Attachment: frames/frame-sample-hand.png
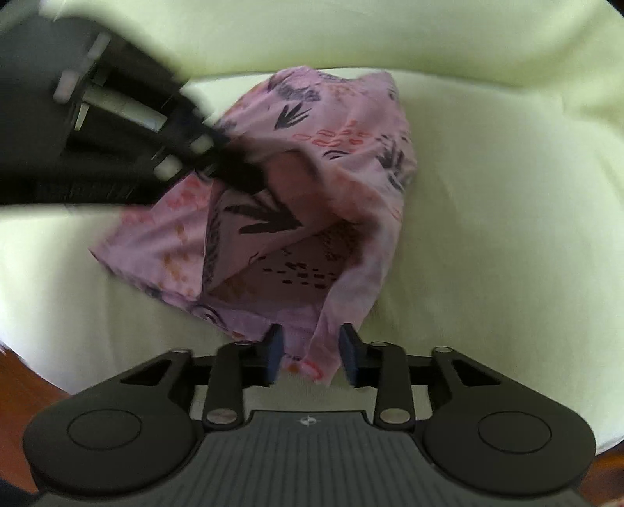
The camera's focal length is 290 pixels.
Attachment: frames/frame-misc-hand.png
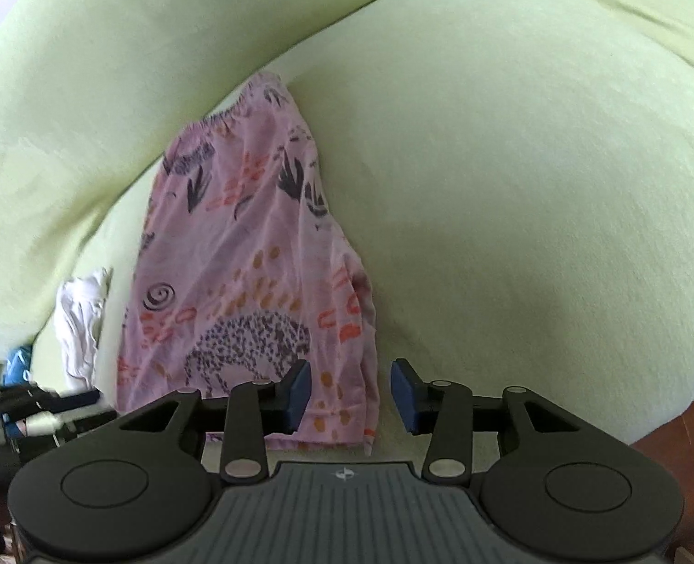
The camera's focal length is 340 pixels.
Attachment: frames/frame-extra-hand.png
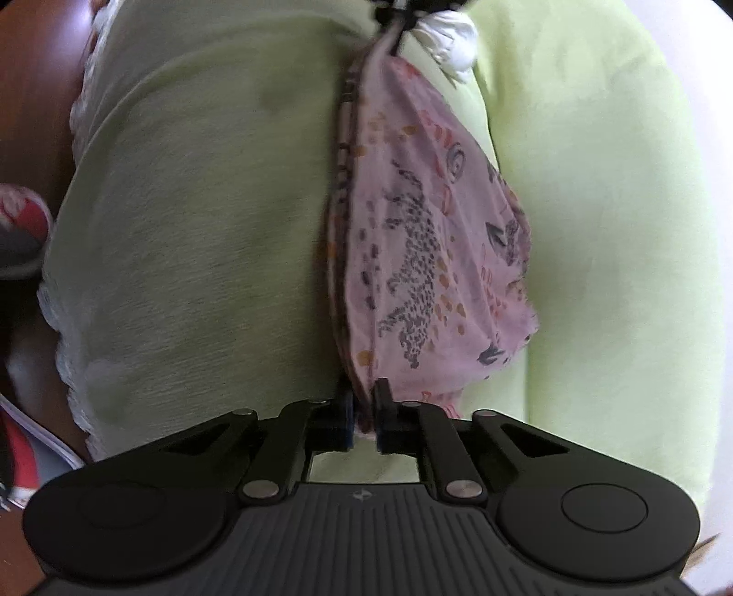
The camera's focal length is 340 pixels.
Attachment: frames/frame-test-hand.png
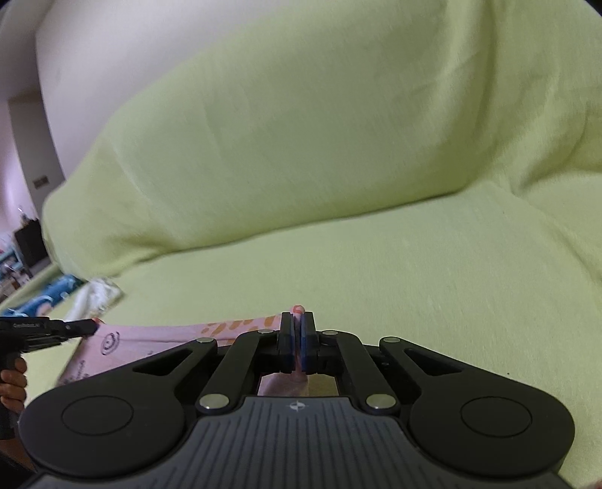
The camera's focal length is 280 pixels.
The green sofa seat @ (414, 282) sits 10.0 inches from the camera.
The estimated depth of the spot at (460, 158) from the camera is 13.9 inches.
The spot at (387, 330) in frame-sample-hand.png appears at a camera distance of 6.9 inches.
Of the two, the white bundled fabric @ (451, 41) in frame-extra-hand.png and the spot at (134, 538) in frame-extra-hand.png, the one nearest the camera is the spot at (134, 538) in frame-extra-hand.png.
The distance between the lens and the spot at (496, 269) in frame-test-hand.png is 9.1 inches.
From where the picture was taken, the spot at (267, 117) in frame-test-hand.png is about 16.5 inches away.
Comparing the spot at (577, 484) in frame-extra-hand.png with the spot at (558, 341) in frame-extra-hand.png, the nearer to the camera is the spot at (577, 484) in frame-extra-hand.png.
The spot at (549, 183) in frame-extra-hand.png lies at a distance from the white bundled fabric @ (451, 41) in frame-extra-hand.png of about 10.7 inches.
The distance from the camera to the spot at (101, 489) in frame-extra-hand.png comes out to 1.8 inches.
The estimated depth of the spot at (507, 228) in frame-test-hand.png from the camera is 11.2 inches.
